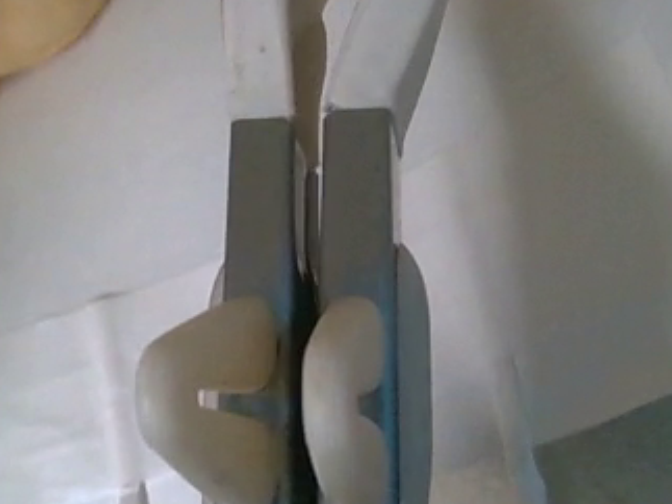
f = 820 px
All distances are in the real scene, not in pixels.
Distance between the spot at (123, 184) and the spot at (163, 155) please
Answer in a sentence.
They're about 0.5 inches apart.
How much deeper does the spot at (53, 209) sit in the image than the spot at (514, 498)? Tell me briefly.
Approximately 1.7 inches.
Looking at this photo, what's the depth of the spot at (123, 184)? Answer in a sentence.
I'd say 7.3 inches.
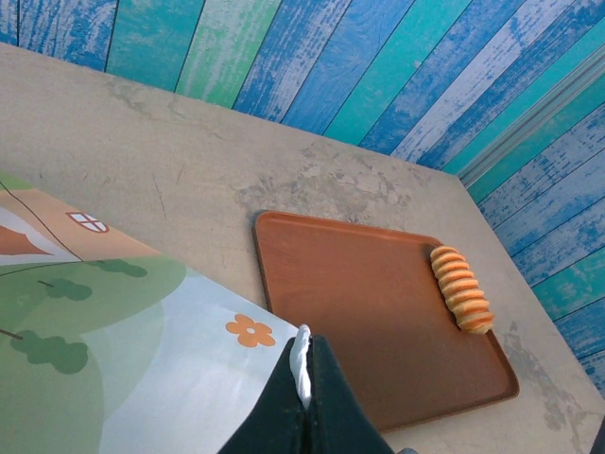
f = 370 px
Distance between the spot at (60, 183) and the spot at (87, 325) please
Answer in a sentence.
They're about 9.1 inches apart.
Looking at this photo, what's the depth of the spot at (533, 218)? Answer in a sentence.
I'd say 32.5 inches.
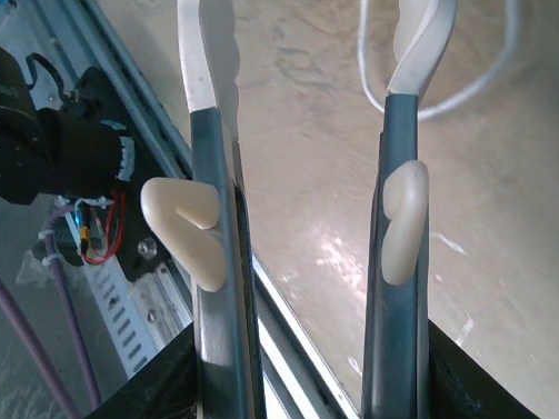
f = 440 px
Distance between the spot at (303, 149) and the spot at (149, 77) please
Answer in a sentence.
They're about 6.7 inches apart.
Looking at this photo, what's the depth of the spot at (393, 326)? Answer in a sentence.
I'd say 2.9 inches.
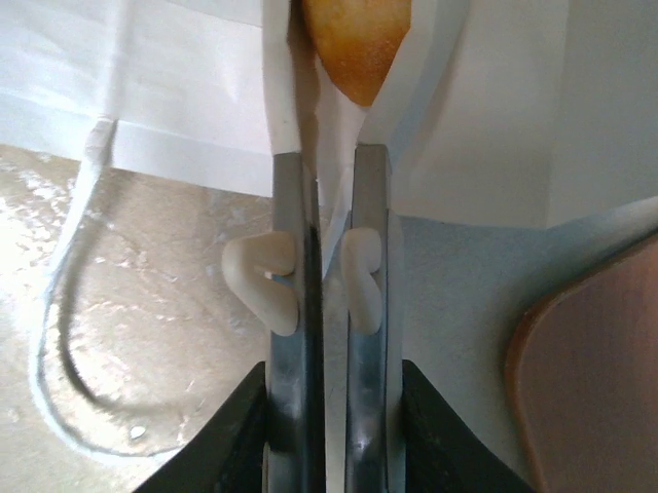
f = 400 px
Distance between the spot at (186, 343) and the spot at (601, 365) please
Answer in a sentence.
They're about 7.2 inches apart.
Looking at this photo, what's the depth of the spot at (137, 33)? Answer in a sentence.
I'd say 4.8 inches.
